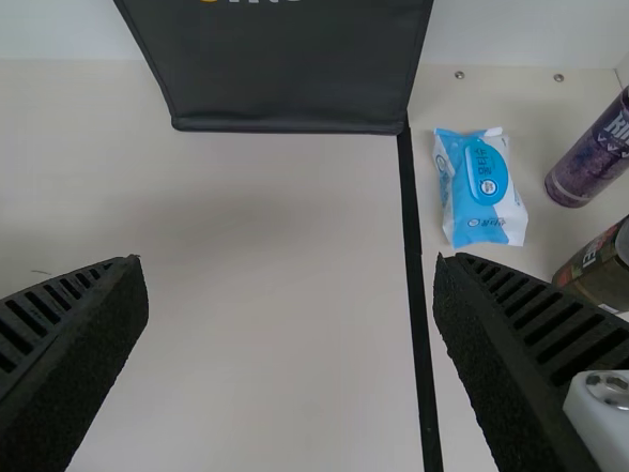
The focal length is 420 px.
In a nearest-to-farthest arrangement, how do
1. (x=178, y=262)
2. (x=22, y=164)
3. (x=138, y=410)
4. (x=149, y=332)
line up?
(x=138, y=410)
(x=149, y=332)
(x=178, y=262)
(x=22, y=164)

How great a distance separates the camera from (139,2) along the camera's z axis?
0.384 metres

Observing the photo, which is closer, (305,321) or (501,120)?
(305,321)

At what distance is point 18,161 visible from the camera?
0.525 meters

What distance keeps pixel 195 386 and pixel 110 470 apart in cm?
10.0

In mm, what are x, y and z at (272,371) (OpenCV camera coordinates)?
(-42, 135, 418)

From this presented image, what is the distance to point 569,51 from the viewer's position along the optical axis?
22.50 inches

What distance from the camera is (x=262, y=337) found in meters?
0.432

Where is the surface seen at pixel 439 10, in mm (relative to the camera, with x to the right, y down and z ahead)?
(156, -283, 523)

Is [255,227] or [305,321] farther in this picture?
[255,227]

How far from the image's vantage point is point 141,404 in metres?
0.405

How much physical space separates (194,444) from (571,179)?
1.587 feet

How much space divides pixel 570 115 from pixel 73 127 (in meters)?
0.660

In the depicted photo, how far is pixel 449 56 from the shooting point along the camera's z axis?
0.587m

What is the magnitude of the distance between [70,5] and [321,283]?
0.465m

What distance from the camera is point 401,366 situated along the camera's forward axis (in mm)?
420

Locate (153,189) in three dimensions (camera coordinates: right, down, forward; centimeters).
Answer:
(-19.3, -5.5, 50.7)

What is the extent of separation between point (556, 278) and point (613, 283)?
0.277ft

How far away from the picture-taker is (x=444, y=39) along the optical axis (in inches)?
22.13

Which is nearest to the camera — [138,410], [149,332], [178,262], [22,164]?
[138,410]

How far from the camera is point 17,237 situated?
0.481 meters

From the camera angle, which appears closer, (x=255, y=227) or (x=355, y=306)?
(x=355, y=306)

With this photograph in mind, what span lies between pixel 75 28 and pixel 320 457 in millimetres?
598
